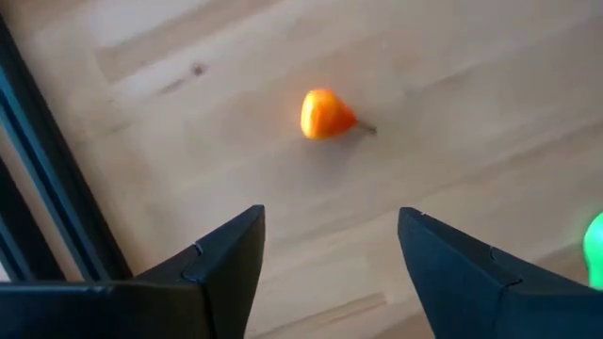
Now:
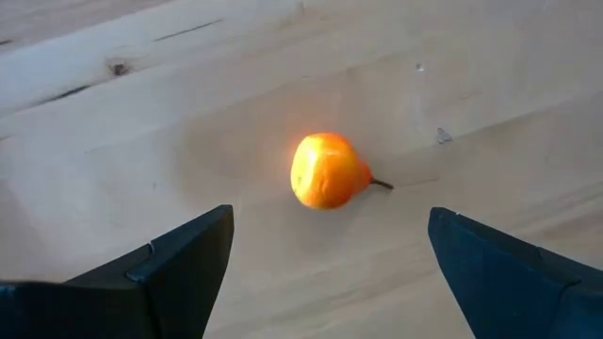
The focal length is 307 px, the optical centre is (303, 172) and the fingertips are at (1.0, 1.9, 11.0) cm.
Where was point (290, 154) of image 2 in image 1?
[300, 108]
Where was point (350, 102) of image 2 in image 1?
[338, 72]
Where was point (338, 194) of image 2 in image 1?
[328, 125]
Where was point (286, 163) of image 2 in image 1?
[298, 114]
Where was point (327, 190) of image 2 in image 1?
[320, 123]
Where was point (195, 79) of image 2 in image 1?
[241, 70]
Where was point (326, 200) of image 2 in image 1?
[320, 129]
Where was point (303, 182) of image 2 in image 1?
[306, 121]
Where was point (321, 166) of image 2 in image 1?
[315, 107]
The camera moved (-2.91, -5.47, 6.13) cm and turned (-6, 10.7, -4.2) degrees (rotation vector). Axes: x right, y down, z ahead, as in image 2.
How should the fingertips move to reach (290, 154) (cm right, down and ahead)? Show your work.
Match in image 1: (300, 108)
Lens distortion: small
Without the rotation = (300, 108) rotated by (6, -10.7, 4.2) degrees = (247, 70)
Parallax in y = 70 - 154 = -84 px
Pixels from centre = 70 - 172 = -102 px
Depth = (focal length * move down - pixels from centre * move ahead) / parallax = (307 * (-5.47) - (-102) * 6.13) / (-84) = (-1679.29 - (-625.26)) / (-84) = -1054.03 / (-84) = 12.5 cm
Right of the camera = (x - centre x) * depth / focal length = (290 - 303) * 12.5 / 307 = -0.5 cm
Down from the camera = (y - centre y) * depth / focal length = (154 - 172) * 12.5 / 307 = -0.7 cm
Offset = (right, down, depth) - fingertips = (-0.5, -0.7, 12.5) - (1.0, 1.9, 11.0) = (-1.5, -2.6, 1.5) cm
Between the fingers? no
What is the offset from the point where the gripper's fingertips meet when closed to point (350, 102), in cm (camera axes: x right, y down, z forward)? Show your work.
Match in image 1: (338, 72)
Lens distortion: small
Without the rotation = (338, 72) rotated by (6, -10.7, 4.2) degrees = (289, 37)
Parallax in y = 37 - 102 = -65 px
Pixels from centre = 37 - 172 = -135 px
Depth = (focal length * move down - pixels from centre * move ahead) / parallax = (307 * (-5.47) - (-135) * 6.13) / (-65) = (-1679.29 - (-827.55)) / (-65) = -851.74 / (-65) = 13.1 cm
Right of the camera = (x - centre x) * depth / focal length = (350 - 303) * 13.1 / 307 = 2.0 cm
Down from the camera = (y - centre y) * depth / focal length = (102 - 172) * 13.1 / 307 = -3.0 cm
Offset = (right, down, depth) - fingertips = (2.0, -3.0, 13.1) - (1.0, 1.9, 11.0) = (1.0, -4.9, 2.1) cm
Between the fingers? no
